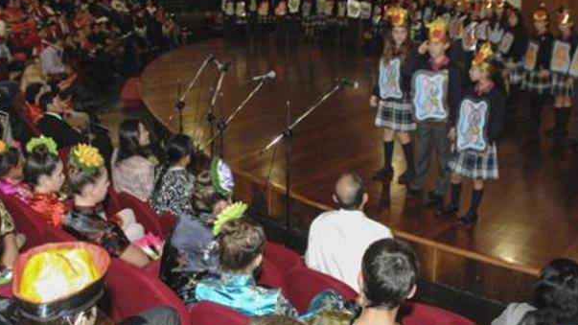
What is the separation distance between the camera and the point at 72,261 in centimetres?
184

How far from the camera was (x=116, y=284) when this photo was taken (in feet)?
8.97

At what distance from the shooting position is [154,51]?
14.1 m

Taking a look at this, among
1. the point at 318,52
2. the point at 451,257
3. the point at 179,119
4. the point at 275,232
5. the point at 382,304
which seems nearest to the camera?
the point at 382,304

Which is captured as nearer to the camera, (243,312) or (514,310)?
(243,312)

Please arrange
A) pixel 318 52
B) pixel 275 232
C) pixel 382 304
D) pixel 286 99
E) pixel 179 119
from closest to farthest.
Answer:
pixel 382 304 → pixel 275 232 → pixel 179 119 → pixel 286 99 → pixel 318 52

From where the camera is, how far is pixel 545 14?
770 cm

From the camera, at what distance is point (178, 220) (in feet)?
9.79

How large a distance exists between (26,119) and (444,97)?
3.56 metres

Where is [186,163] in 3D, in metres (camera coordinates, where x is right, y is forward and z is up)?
(-0.60, 4.05, -0.01)

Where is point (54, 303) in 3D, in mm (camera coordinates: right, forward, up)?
(-590, 1737, -354)

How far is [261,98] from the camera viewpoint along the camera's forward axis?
8.97 m

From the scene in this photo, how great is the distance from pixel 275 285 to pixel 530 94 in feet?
17.8

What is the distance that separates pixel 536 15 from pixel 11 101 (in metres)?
5.52

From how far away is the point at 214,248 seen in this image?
9.28 feet

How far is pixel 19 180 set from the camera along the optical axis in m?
3.80

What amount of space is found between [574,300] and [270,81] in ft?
25.0

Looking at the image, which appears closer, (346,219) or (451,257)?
(346,219)

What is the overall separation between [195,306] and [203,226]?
1.94 feet

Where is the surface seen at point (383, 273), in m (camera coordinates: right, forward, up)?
(0.29, 2.12, -0.34)

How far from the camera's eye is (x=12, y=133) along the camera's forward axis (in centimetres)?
585

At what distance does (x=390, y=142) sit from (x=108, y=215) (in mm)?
2650

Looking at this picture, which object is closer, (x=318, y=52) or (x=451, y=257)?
(x=451, y=257)
